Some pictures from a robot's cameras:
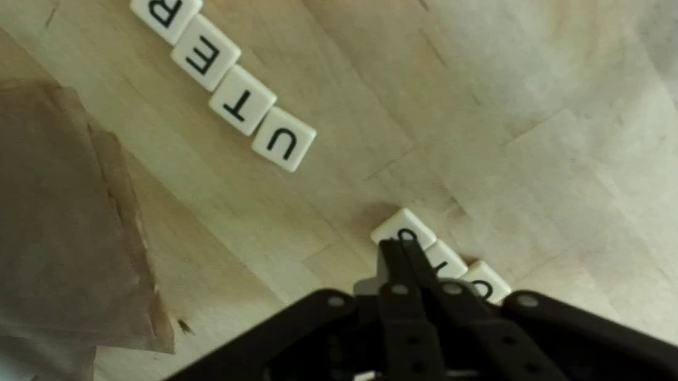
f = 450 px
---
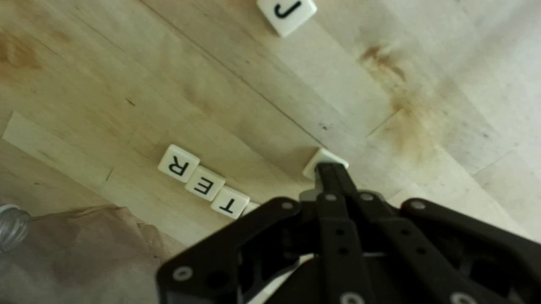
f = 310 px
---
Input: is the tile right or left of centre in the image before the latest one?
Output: left
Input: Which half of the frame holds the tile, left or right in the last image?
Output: left
